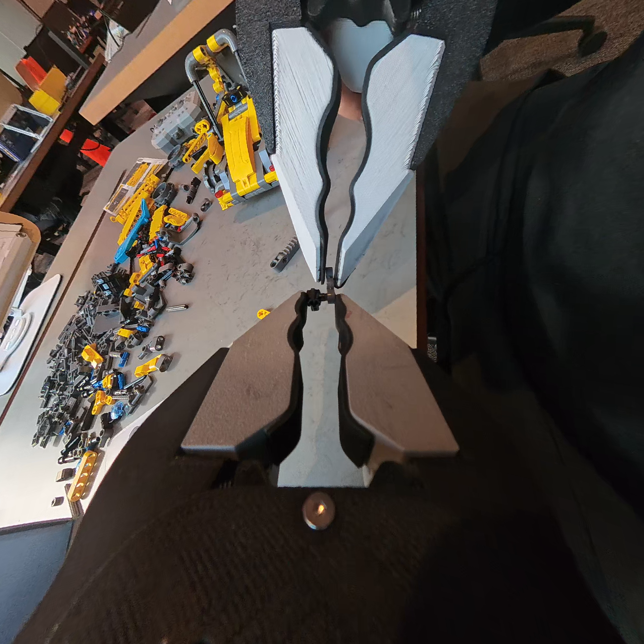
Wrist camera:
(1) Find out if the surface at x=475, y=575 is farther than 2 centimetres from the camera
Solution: yes
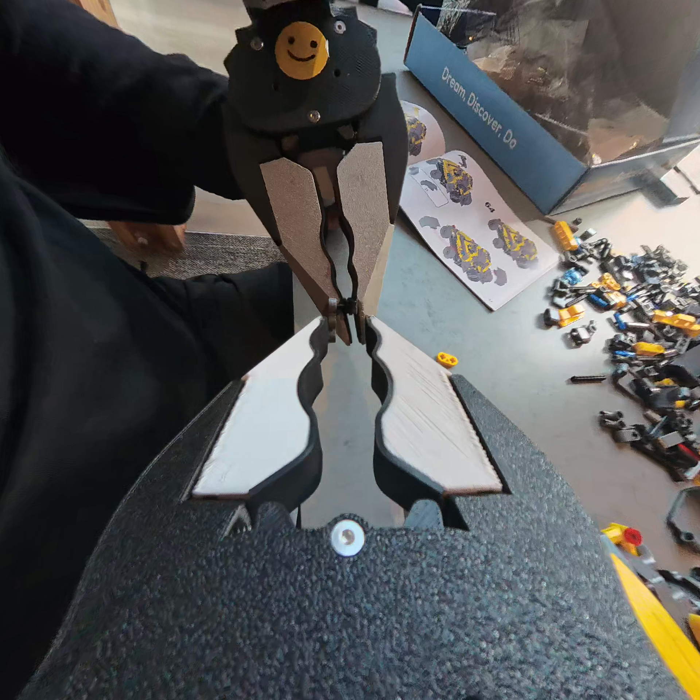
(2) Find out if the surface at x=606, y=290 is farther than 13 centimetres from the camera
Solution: yes
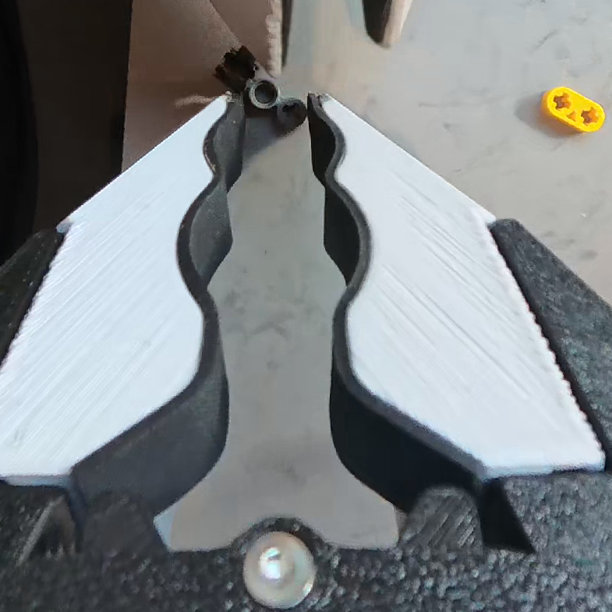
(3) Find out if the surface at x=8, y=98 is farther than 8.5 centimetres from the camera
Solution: yes
